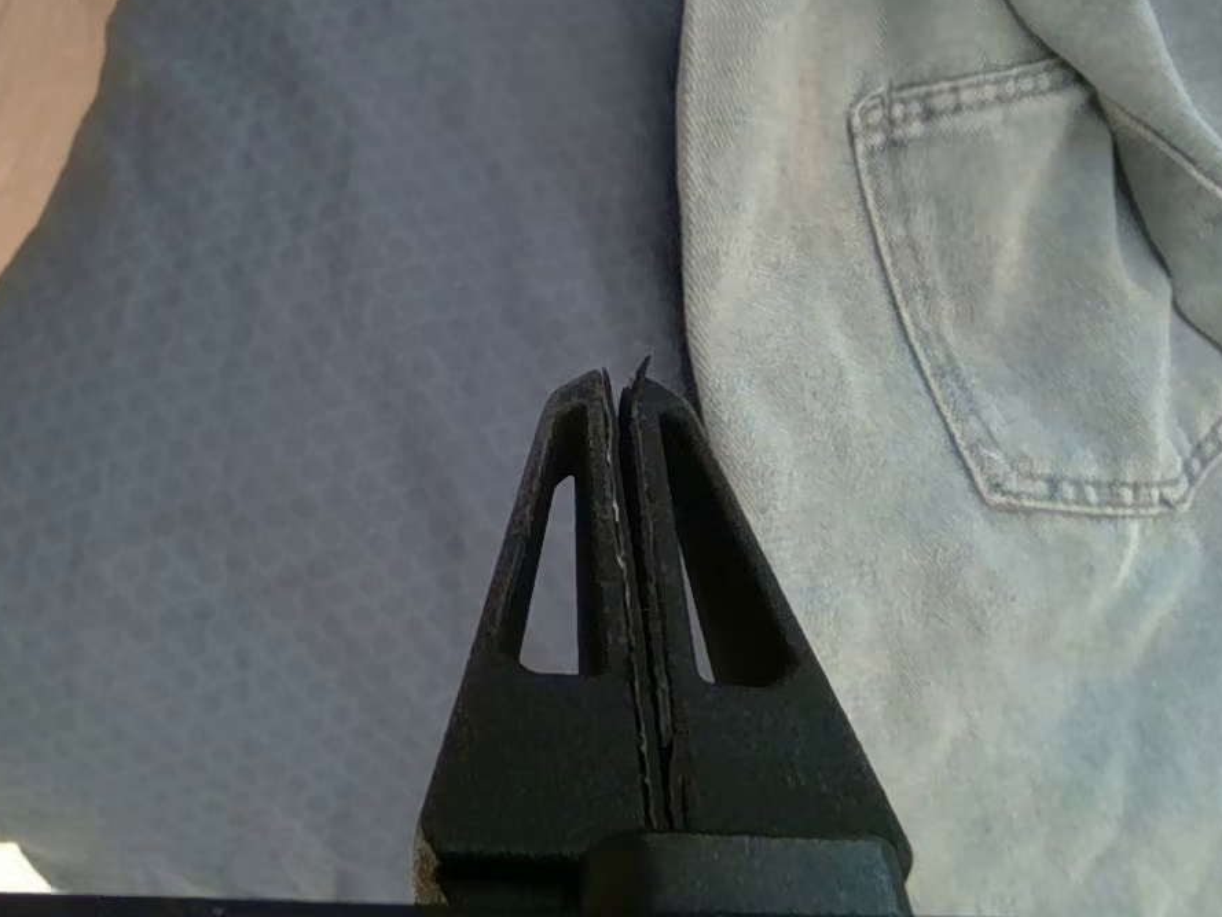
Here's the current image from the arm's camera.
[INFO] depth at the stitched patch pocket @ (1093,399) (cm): 28.6
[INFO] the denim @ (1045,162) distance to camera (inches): 10.9
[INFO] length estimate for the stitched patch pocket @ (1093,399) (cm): 15.5
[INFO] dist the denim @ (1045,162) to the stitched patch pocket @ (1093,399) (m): 0.077
